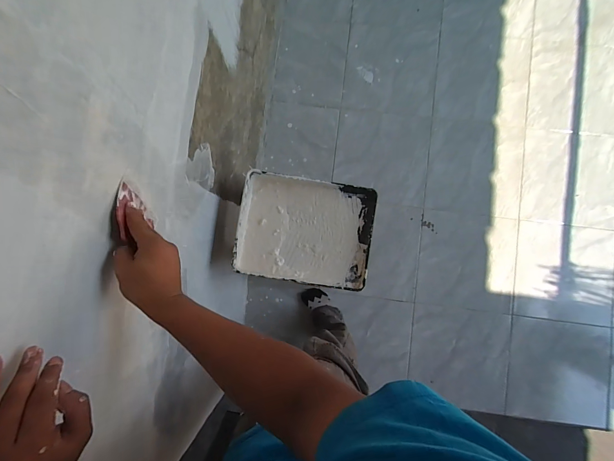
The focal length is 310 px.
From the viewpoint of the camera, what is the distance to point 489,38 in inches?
50.10

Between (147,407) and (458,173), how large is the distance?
1266mm

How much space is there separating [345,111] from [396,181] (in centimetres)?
36.6

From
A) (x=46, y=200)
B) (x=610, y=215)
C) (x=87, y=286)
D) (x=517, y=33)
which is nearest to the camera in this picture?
(x=46, y=200)

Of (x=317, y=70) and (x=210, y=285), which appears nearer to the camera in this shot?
(x=210, y=285)

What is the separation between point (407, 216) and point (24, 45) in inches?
46.93

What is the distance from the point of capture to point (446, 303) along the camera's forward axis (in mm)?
1225

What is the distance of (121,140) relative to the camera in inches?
16.76

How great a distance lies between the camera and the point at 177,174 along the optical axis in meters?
0.604

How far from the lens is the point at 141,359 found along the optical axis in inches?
21.66

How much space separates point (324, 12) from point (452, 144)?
793 mm

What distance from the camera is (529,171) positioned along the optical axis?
125.1 centimetres

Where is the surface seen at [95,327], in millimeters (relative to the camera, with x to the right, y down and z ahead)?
(-281, 129, 413)

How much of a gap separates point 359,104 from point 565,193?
886mm

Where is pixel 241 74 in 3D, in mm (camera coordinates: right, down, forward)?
(-191, -452, 900)

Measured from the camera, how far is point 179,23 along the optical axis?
53.5cm

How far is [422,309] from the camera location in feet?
4.051

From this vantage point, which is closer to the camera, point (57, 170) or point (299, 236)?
point (57, 170)

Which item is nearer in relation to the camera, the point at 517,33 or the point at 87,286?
the point at 87,286

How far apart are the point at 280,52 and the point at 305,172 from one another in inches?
21.07

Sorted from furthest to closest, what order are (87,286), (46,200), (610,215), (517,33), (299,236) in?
(517,33)
(610,215)
(299,236)
(87,286)
(46,200)

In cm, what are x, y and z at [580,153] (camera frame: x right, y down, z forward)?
(107.2, -30.1, 121.6)

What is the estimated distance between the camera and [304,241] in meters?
0.848
